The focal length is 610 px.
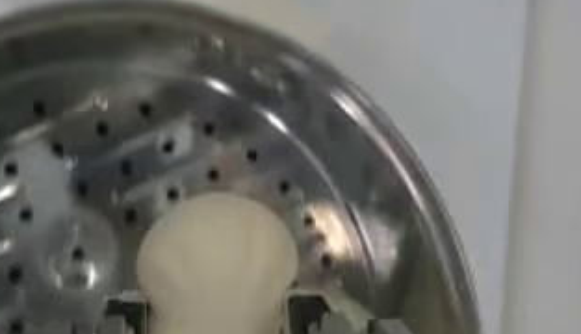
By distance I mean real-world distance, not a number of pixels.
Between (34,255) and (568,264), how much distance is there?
435 millimetres

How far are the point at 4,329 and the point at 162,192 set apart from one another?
0.102m

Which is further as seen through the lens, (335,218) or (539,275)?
(539,275)

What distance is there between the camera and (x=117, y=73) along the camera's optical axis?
303 millimetres

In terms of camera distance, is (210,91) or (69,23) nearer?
(69,23)

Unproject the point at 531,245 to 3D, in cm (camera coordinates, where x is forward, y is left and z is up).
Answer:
(57.3, -20.6, -6.9)

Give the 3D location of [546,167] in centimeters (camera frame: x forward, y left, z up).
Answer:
(58.2, -22.1, -0.1)

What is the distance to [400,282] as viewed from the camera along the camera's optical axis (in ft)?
1.025

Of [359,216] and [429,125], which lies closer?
[359,216]

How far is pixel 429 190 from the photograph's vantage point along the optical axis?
0.965 feet

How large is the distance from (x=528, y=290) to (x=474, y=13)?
25.1 cm

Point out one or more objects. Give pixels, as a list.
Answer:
- bun [219,260]

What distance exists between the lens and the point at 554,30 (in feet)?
2.021

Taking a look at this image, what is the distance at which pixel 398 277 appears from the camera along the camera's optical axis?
31.3cm

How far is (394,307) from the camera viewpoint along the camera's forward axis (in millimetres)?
314

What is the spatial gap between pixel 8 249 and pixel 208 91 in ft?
0.424

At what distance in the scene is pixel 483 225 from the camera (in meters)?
0.565

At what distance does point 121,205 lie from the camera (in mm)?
303
